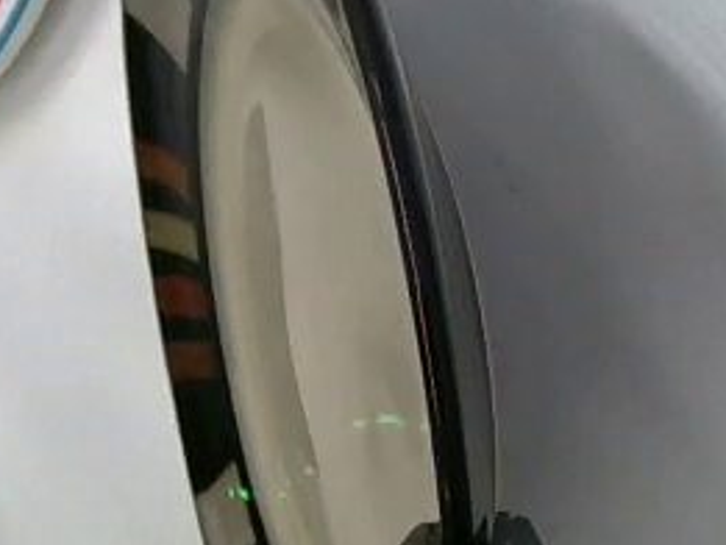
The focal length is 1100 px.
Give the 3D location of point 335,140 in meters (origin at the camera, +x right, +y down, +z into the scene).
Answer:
(-0.004, -0.022, 0.194)

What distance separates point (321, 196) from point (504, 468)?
9.5cm

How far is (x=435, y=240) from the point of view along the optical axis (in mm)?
122

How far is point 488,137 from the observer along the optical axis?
26.1cm

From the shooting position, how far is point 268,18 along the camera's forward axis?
201mm

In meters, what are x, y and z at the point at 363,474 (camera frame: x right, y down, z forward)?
(0.000, 0.037, 0.204)

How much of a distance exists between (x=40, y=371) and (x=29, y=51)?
3.86 inches

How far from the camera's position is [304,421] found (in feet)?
0.722

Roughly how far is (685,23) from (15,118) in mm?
217

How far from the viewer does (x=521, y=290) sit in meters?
0.258

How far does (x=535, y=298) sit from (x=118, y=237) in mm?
139

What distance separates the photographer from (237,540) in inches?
9.50

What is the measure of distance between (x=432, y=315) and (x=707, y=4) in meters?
0.140

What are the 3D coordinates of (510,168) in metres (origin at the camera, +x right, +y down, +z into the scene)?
(0.035, -0.024, 0.258)

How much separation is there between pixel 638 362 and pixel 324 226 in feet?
0.272

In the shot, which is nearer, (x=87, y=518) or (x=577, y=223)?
(x=577, y=223)

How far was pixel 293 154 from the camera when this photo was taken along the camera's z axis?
0.207 metres

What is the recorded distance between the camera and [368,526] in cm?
20.2

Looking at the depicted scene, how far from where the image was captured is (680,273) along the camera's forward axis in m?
0.234

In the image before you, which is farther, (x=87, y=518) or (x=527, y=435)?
(x=87, y=518)
